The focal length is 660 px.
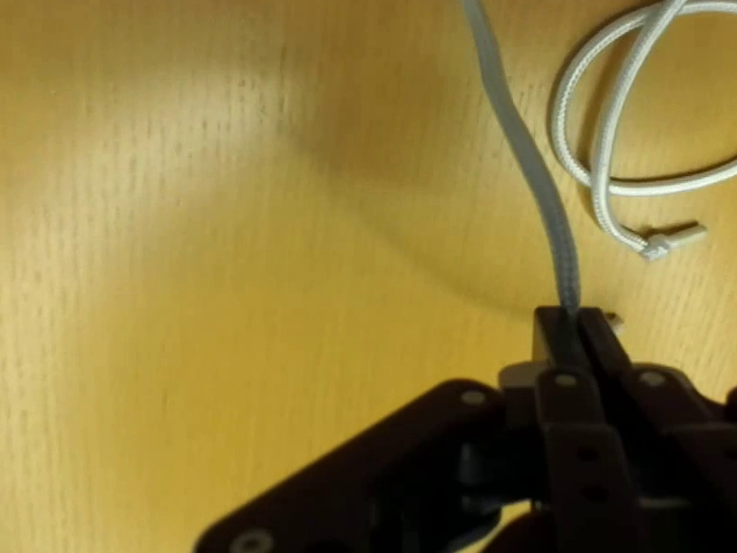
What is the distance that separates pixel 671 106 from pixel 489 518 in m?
0.20

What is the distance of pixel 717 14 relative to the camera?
0.24 meters

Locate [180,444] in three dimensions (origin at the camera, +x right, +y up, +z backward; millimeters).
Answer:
(-83, -76, -315)

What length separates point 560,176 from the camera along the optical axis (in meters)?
0.27

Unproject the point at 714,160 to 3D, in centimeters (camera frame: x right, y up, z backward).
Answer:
(14.8, 5.0, -26.9)

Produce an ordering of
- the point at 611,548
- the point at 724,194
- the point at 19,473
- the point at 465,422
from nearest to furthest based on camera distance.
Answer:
the point at 611,548 → the point at 465,422 → the point at 724,194 → the point at 19,473

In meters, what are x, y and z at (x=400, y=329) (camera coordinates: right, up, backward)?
(0.014, -0.023, -0.295)

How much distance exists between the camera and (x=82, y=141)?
0.846ft

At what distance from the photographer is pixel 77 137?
0.26 metres

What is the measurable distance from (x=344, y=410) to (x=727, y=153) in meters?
0.20

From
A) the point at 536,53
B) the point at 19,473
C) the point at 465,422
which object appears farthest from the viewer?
the point at 19,473

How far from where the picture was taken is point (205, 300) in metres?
0.29

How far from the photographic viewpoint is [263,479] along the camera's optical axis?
32.6 cm

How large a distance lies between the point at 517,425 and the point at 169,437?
0.23 metres

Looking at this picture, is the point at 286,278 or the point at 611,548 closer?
the point at 611,548

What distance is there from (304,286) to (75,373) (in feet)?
0.34

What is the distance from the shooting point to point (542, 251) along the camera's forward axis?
0.928 feet

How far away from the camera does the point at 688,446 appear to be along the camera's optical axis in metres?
0.10

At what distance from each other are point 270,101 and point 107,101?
5.7 cm

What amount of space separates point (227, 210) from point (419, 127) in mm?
82

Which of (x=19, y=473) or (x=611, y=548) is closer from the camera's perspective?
(x=611, y=548)

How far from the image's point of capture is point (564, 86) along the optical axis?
250mm
